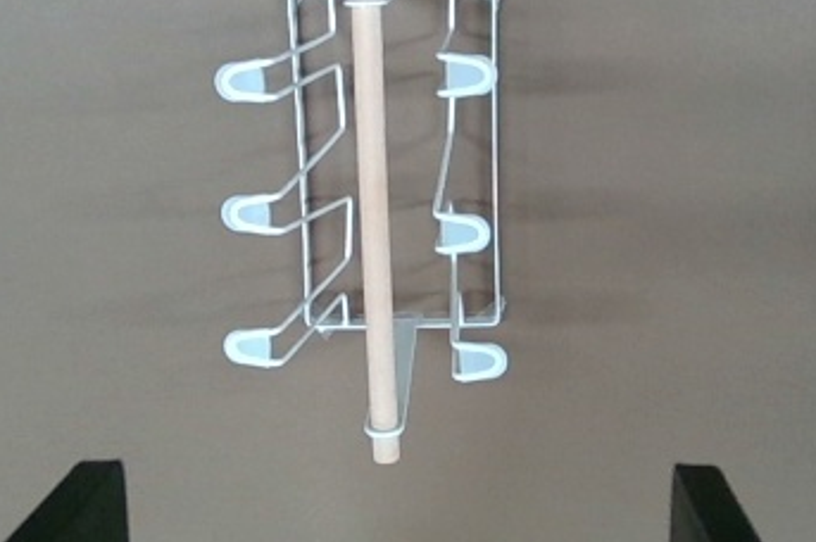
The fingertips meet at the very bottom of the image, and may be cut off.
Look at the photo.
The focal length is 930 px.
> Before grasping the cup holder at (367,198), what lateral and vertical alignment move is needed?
Left by 3.3 centimetres, up by 2.5 centimetres
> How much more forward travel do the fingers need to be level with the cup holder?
~27.8 centimetres
